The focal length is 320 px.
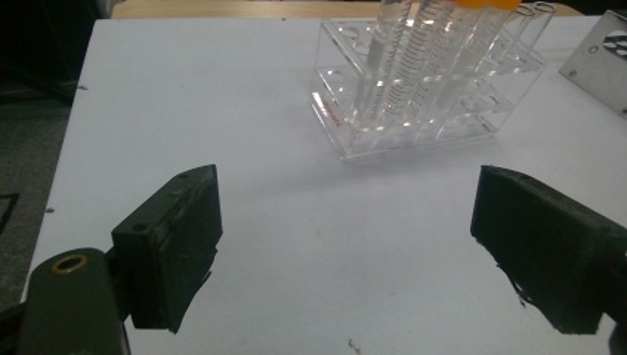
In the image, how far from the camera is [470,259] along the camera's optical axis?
20.3 cm

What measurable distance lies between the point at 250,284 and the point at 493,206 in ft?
0.428

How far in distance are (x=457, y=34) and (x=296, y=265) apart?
0.560 feet

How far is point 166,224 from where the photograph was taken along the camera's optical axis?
67 mm

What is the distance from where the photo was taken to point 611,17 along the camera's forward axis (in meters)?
0.336

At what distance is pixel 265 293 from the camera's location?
0.567 ft

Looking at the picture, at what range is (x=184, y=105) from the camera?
265 mm

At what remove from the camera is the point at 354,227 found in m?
0.208

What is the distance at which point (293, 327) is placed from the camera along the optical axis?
0.163 m

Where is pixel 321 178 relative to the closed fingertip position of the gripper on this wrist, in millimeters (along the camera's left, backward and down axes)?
(4, -120, -2)

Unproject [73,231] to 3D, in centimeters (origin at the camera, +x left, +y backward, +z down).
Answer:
(13.7, -18.2, 3.1)

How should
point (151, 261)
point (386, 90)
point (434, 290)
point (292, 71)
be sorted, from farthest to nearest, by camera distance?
point (292, 71) > point (386, 90) > point (434, 290) > point (151, 261)

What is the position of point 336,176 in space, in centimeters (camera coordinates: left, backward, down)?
(-1.7, -23.5, -0.1)

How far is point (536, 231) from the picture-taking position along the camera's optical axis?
76 millimetres

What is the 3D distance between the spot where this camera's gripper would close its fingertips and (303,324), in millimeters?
92

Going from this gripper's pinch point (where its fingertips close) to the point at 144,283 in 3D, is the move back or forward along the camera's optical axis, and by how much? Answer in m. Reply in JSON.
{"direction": "back", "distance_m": 0.047}

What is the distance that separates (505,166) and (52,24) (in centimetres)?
140.6

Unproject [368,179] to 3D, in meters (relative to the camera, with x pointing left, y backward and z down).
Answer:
(-0.041, -0.237, 0.002)

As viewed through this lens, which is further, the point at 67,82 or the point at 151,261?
the point at 67,82

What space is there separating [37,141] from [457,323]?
1.309 metres

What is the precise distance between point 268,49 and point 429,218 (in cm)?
24.0

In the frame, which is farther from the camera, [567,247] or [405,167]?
[405,167]

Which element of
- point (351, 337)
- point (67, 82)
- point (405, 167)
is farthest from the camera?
point (67, 82)

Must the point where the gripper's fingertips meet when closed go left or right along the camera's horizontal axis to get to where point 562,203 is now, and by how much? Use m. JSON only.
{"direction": "right", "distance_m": 0.046}

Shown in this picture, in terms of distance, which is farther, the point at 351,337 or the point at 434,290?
the point at 434,290

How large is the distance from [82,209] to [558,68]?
1.694 feet

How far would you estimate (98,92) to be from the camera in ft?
0.861
